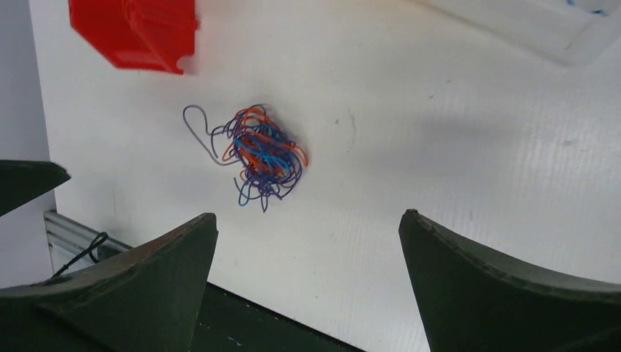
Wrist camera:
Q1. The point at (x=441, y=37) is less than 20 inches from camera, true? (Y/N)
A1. Y

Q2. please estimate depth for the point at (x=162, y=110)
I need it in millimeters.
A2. Approximately 420 millimeters.

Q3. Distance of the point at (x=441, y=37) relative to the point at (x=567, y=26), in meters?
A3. 0.079 meters or so.

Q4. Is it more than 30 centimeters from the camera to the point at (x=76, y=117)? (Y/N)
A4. Y

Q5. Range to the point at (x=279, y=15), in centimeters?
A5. Somewhere near 31.3 centimeters.

